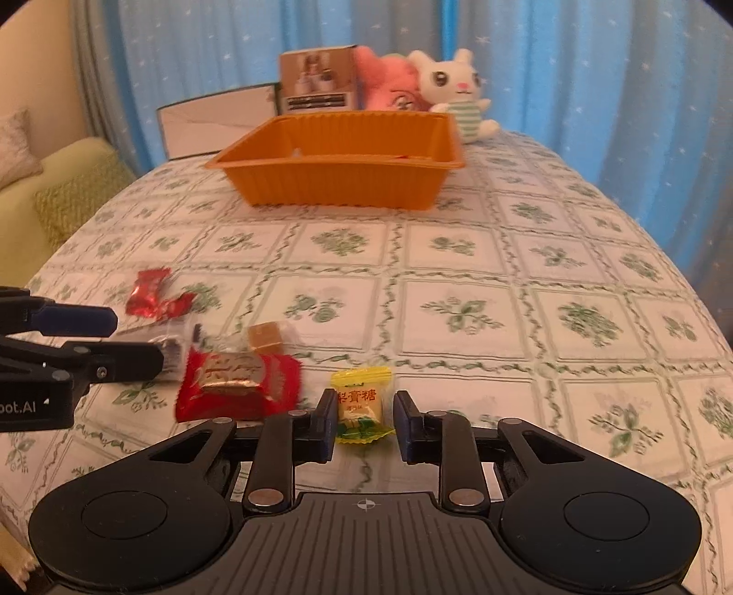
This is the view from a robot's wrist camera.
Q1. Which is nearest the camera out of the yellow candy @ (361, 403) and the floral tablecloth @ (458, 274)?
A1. yellow candy

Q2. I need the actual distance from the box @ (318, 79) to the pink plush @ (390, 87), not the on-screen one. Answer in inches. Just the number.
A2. 5.1

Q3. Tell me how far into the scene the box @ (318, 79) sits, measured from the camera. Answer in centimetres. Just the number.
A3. 49.9

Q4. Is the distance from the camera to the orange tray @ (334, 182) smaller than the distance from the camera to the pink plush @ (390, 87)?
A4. yep

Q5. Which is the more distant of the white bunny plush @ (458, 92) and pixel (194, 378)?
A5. white bunny plush @ (458, 92)

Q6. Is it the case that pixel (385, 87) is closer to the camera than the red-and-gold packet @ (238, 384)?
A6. nope

